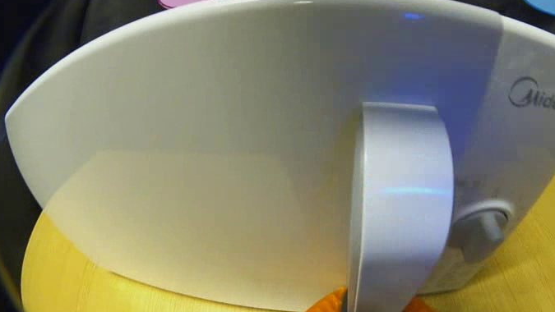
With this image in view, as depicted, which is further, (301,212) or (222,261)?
(222,261)

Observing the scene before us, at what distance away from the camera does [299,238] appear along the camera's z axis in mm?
116

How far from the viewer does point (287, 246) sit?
0.122 metres

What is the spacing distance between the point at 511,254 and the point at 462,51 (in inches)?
11.23

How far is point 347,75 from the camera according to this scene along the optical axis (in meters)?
0.067

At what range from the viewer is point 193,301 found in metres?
0.223

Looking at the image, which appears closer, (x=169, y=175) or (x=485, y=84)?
(x=485, y=84)

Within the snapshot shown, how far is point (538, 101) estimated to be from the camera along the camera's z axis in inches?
2.12

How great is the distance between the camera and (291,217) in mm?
107

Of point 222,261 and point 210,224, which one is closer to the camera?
point 210,224

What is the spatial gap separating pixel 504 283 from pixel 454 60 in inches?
10.43

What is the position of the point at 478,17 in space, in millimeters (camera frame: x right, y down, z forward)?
(49, -47, 48)

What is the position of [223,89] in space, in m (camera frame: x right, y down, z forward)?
(-0.018, -0.023, 0.077)

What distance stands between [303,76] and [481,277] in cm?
26.8

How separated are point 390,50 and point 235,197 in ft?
0.270

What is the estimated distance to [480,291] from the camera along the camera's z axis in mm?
161

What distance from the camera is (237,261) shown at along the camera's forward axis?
143 mm
